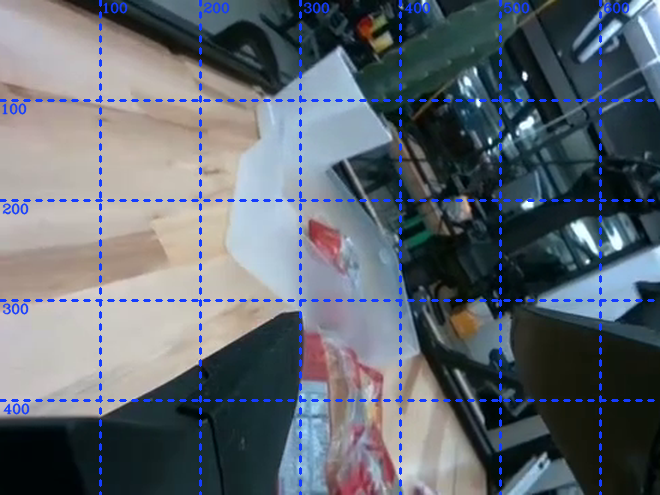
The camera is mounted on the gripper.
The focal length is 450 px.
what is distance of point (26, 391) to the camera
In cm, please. About 19.7 cm.
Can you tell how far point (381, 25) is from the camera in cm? About 343.0 cm.
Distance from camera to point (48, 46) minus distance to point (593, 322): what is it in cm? About 23.5 cm.
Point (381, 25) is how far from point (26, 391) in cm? About 372.9 cm.
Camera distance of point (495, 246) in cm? About 70.7 cm.
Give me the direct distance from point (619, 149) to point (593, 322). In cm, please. About 456.0 cm.
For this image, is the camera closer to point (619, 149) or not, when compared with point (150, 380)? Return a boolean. False
